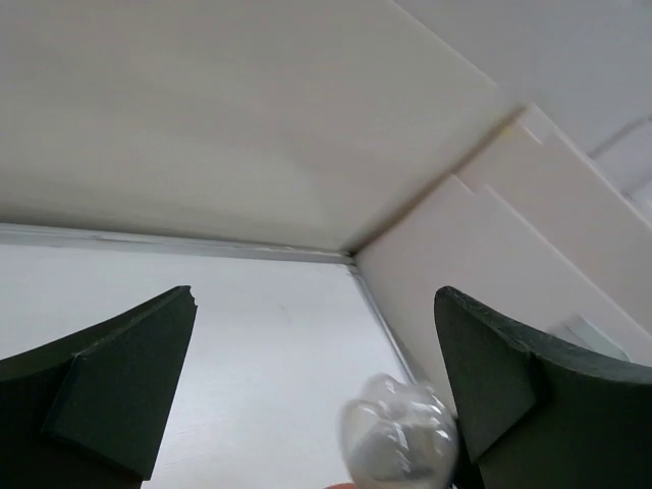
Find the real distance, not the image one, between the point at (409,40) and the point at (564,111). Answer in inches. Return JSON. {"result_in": 23.0}
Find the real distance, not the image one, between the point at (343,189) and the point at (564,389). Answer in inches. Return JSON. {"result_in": 31.7}
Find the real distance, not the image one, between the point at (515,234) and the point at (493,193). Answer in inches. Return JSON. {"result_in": 4.3}
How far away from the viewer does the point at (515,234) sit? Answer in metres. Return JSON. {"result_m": 0.861}
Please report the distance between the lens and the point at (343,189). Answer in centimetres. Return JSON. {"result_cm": 85.6}
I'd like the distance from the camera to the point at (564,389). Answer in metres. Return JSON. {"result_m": 0.067}
